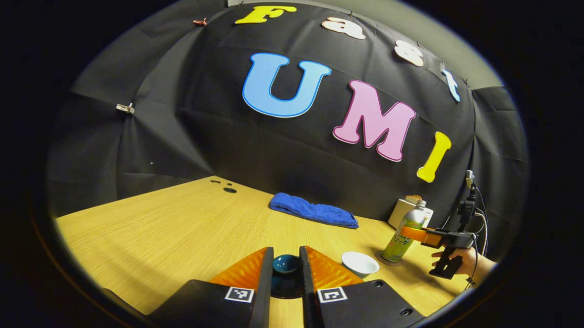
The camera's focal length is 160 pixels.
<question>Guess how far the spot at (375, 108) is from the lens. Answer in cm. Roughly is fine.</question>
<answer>Somewhere near 63 cm.</answer>
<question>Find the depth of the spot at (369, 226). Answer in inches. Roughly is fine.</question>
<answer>Its depth is about 24 in.</answer>
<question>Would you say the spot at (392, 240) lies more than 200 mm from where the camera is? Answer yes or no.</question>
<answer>Yes</answer>
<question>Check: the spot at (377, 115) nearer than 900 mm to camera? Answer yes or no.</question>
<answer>Yes</answer>
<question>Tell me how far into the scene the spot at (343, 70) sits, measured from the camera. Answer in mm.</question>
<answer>Maybe 596 mm.</answer>
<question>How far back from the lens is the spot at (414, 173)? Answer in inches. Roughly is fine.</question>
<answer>The depth is 27 in.</answer>
